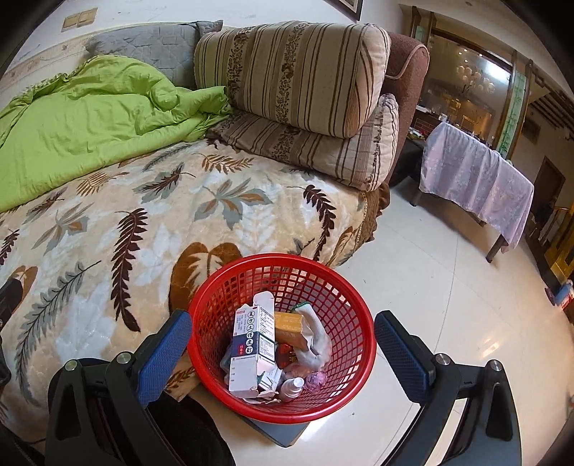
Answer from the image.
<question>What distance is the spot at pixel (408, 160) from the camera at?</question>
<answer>1570 millimetres</answer>
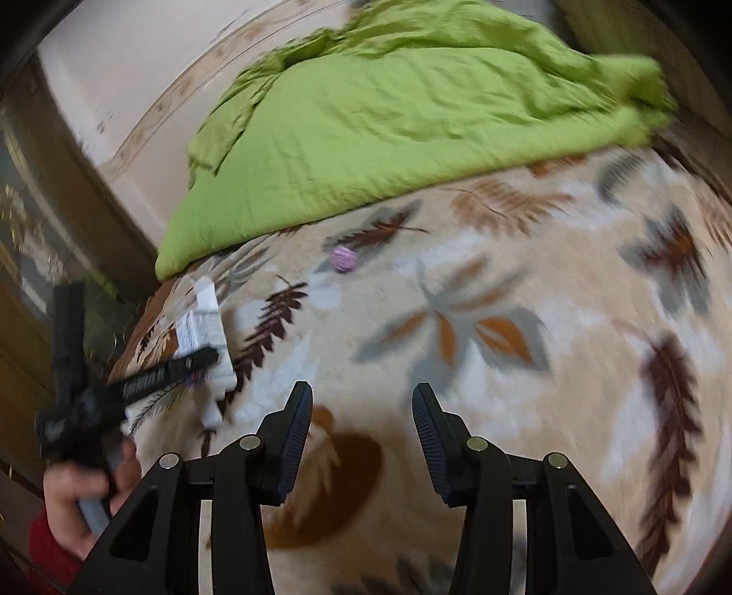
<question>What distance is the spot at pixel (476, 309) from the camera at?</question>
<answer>215 millimetres</answer>
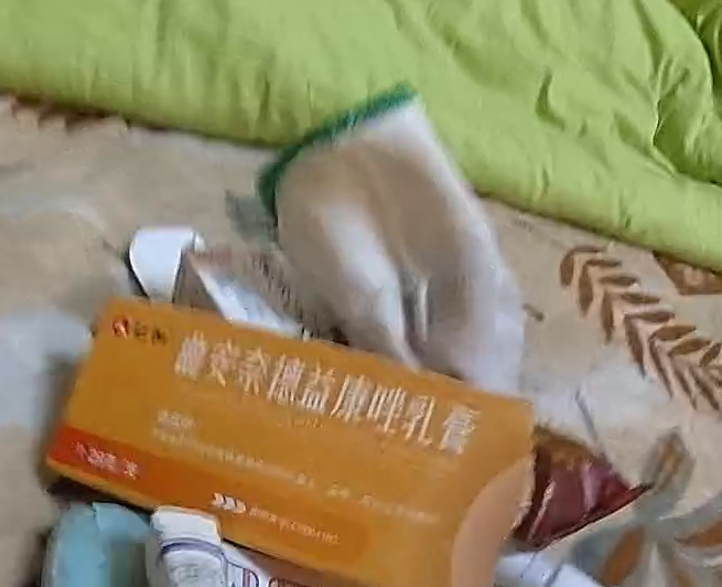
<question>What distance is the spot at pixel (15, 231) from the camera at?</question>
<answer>200 millimetres</answer>
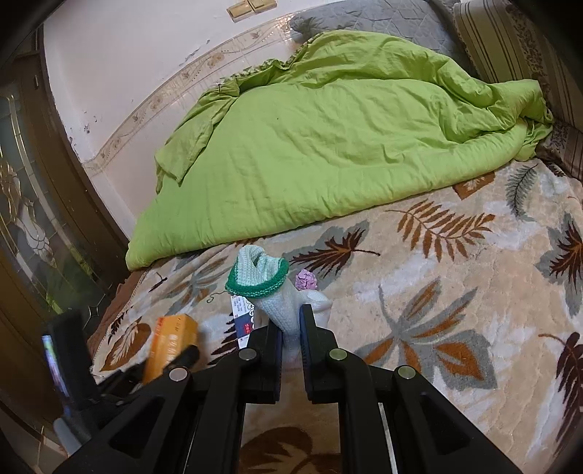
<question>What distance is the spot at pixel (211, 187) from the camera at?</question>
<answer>457 millimetres</answer>
